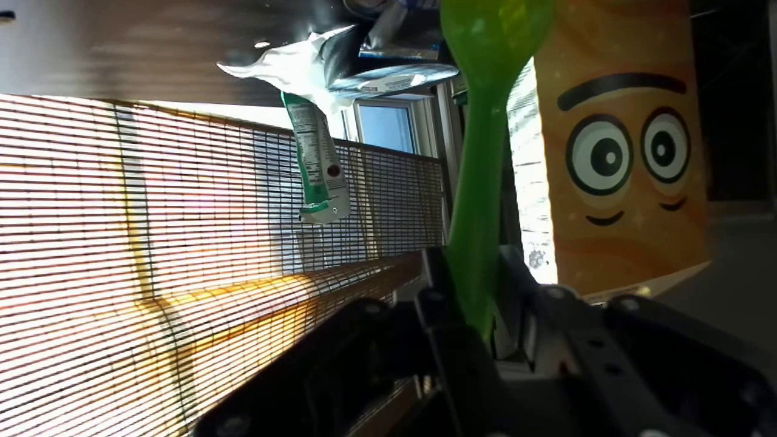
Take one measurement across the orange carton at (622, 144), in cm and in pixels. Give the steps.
Real size ≈ 18.8 cm
Edges: (512, 155), (700, 138)
Size in the image = √((700 - 512)² + (155 - 138)²) = 189 px
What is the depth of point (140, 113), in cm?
110.8
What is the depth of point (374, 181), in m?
1.783
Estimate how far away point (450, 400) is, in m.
0.080
